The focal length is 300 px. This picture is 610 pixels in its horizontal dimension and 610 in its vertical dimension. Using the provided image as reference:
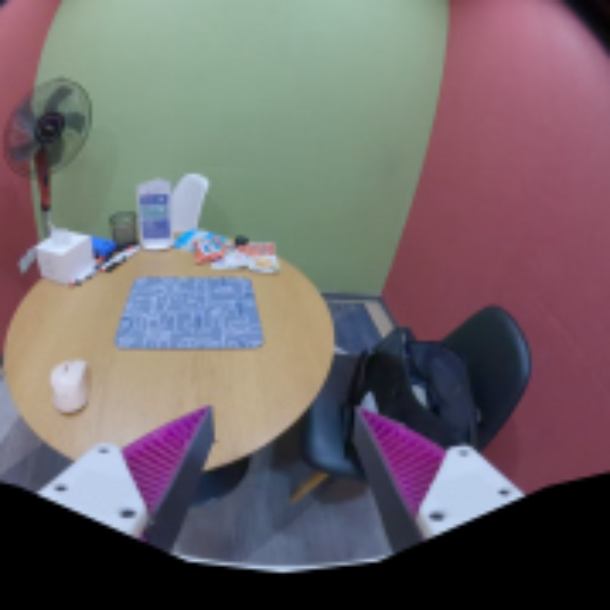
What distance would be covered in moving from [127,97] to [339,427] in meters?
1.72

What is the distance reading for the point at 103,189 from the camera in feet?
4.22

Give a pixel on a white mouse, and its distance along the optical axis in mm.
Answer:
(66, 383), 345 mm

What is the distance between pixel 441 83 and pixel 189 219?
1.64 m

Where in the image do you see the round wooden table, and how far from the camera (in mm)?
(270, 373), 529 mm

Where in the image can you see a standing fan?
(46,141)

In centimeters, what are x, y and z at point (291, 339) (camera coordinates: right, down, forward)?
(-2.7, 7.0, 61.2)

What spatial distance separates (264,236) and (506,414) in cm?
151.3

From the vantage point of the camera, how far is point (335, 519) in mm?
941

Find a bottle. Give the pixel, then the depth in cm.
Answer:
[155,216], 75.2 cm

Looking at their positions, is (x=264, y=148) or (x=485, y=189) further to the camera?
(x=264, y=148)

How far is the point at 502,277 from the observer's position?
1.08 m

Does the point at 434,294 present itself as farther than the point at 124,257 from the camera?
Yes

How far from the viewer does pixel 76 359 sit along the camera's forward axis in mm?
431

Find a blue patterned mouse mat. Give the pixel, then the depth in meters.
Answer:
(192, 318), 0.595 meters

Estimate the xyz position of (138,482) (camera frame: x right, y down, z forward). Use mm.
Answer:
(-57, 62, 77)

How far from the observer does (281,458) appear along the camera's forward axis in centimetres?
113.2

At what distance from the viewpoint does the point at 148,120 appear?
1.14 m

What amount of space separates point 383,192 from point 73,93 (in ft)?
5.72

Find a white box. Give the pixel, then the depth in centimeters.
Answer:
[66, 253], 54.8 centimeters

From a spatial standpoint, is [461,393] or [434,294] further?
[434,294]

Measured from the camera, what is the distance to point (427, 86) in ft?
4.15

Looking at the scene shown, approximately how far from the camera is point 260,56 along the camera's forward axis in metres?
1.06
